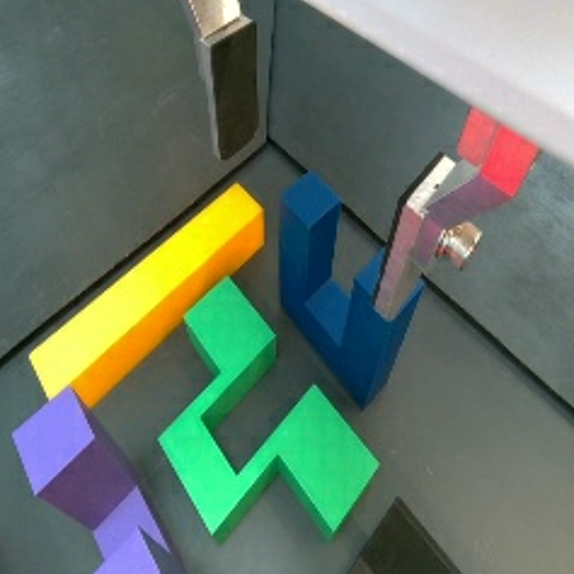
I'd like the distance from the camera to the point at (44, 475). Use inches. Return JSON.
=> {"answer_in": 7}
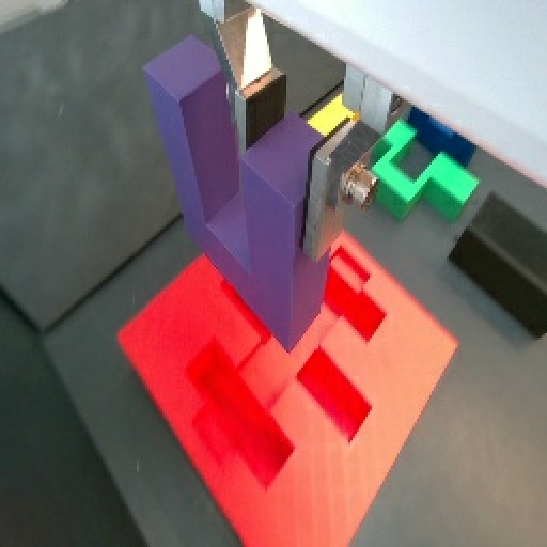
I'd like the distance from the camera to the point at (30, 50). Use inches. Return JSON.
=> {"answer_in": 13}
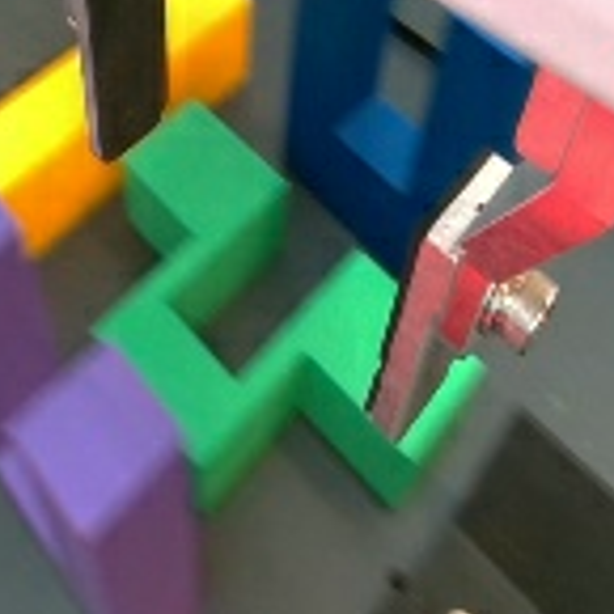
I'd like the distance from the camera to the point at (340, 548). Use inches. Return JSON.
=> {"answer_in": 10}
